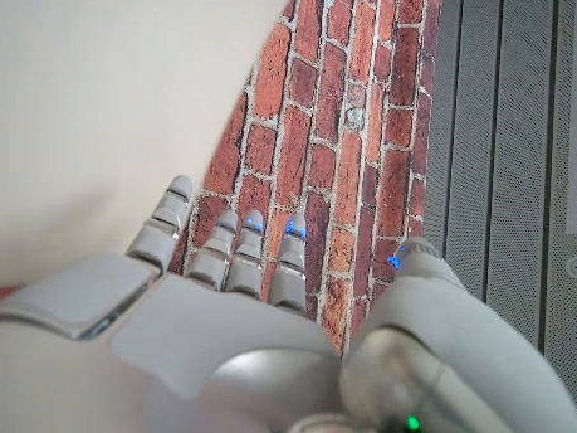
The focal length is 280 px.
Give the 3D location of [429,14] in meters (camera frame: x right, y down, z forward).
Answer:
(0.347, -0.463, 0.741)

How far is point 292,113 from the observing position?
1.845 ft

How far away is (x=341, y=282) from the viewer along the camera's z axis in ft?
1.946

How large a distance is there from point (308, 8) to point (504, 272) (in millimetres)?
1171

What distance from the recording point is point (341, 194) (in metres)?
0.606

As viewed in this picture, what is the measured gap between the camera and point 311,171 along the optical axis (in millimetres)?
575

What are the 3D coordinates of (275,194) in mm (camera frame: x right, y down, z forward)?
(-26, -38, 536)

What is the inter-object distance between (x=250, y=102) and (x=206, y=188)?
0.172m

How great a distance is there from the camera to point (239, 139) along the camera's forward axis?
1.672ft

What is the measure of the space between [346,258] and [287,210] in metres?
0.167

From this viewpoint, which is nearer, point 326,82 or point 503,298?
point 326,82

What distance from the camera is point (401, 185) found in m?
0.675

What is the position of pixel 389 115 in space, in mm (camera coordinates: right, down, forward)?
(239, -223, 700)

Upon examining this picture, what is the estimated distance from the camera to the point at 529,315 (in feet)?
3.546

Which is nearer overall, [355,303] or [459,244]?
[355,303]

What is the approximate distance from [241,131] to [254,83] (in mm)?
90

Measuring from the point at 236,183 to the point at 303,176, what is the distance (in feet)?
0.459

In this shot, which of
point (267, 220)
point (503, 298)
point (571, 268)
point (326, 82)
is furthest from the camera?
point (503, 298)

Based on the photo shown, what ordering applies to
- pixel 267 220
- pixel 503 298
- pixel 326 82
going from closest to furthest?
pixel 267 220, pixel 326 82, pixel 503 298

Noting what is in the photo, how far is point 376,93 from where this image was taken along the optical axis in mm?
691

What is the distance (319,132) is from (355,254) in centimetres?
25.1

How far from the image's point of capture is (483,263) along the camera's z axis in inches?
49.05

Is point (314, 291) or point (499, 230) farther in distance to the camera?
point (499, 230)
